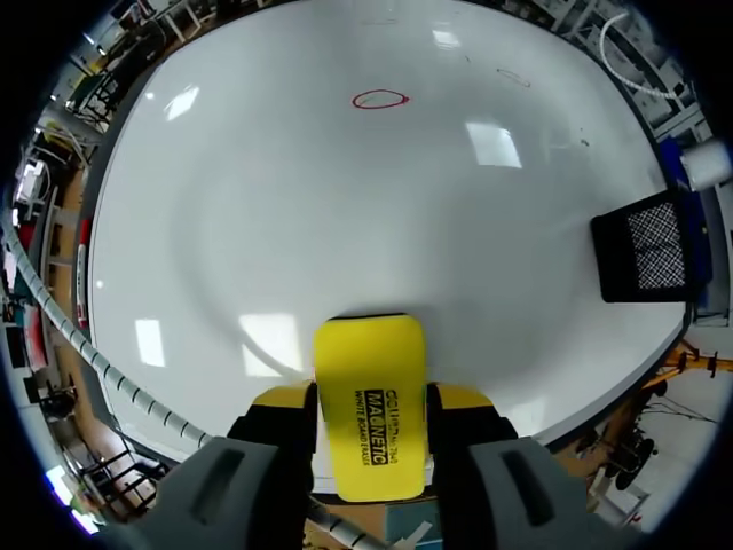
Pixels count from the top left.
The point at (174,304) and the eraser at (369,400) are 147 mm apart.
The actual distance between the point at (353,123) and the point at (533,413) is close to 237 mm.
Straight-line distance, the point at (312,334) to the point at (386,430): 64 mm.
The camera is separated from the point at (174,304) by 128 mm.
